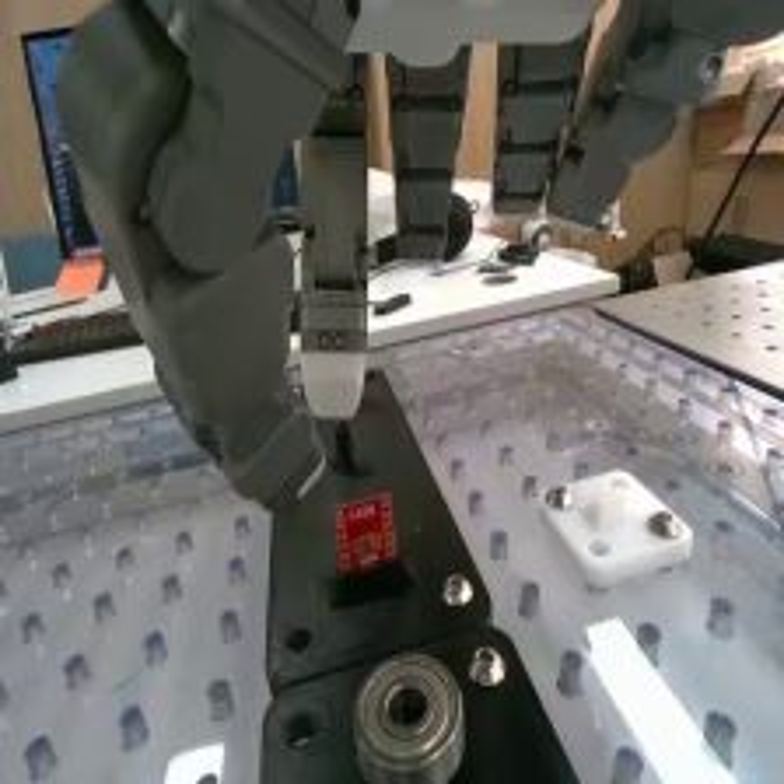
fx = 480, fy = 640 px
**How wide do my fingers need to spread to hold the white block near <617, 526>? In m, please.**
0.038 metres

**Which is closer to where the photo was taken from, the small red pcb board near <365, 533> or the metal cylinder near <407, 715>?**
the metal cylinder

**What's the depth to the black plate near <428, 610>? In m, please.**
0.146 metres

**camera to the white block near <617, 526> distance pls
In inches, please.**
6.6 inches

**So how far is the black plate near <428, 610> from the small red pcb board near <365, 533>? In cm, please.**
2.7 centimetres

